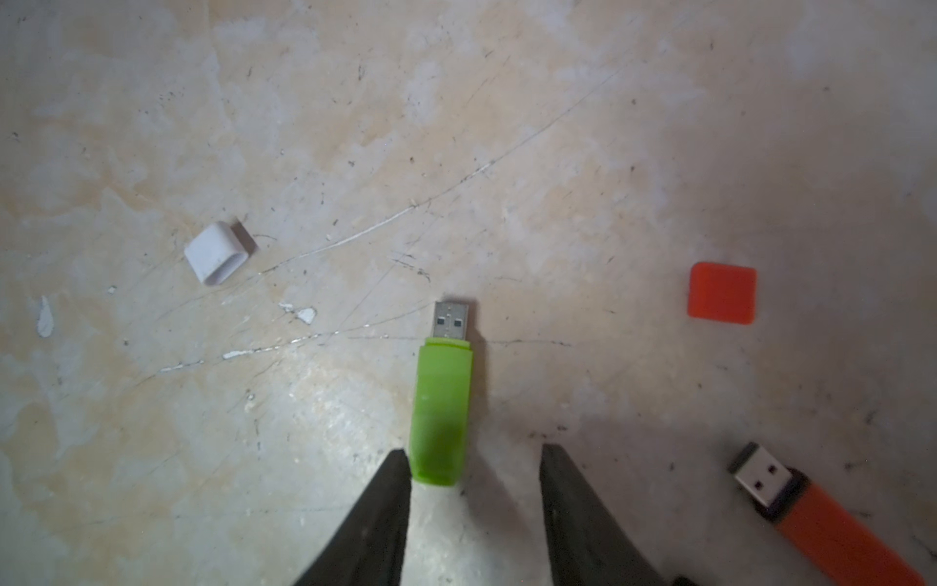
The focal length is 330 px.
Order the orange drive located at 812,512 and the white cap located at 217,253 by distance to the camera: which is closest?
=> I'd say the orange drive.
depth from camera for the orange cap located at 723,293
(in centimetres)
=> 10.6 centimetres.
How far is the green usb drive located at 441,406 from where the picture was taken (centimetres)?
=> 11.1 centimetres or so.
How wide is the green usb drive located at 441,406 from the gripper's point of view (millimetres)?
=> 18 millimetres wide.
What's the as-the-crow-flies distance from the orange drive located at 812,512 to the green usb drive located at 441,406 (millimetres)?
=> Around 113 millimetres.
